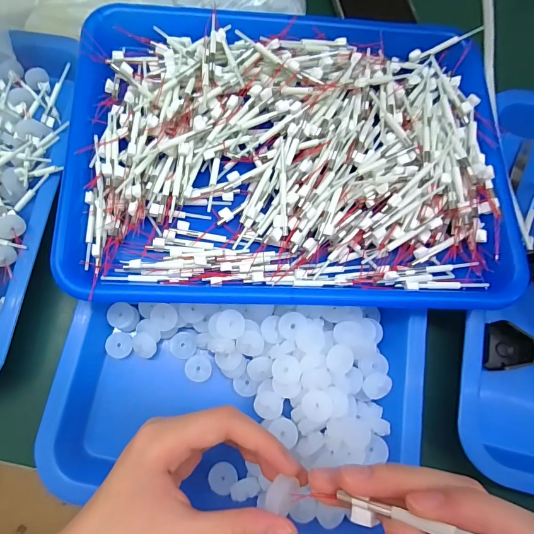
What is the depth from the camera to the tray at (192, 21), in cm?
28.0
